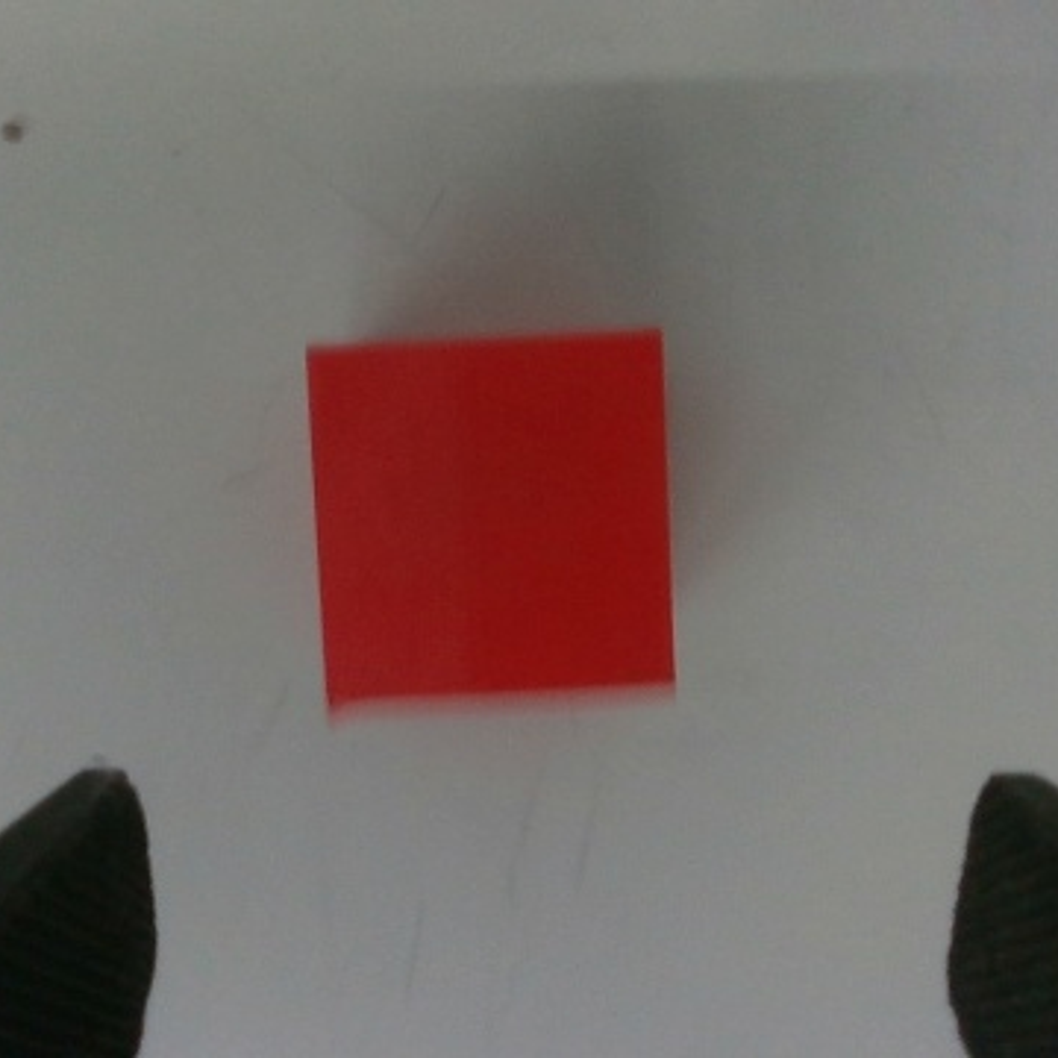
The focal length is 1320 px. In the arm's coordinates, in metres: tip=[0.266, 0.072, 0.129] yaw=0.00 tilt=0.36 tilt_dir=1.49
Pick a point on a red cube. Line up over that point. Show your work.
Red cube: at (492, 521)
Where the gripper would land: (491, 720)
Gap right in the picture ~ -0.002 m
Gap up in the picture ~ 0.034 m
Picture right, in the arm's axes = (cos(yaw), sin(yaw)) = (cos(0.00), sin(0.00)) = (1.000, 0.000)
Picture up, in the arm's axes = (-sin(yaw), cos(yaw)) = (0.000, 1.000)
Move = gap right * picture right + gap up * picture up = -0.002 * (1.000, 0.000) + 0.034 * (0.000, 1.000) = (-0.002, 0.034) m
Target = tip + move = (0.266, 0.072) + (-0.002, 0.034) = (0.264, 0.106) m
Length of the move = sqrt((-0.002)**2 + 0.034**2) = 0.034 m
Lined up already (within 0.02 m)? 0.034 >= 0.02, so no
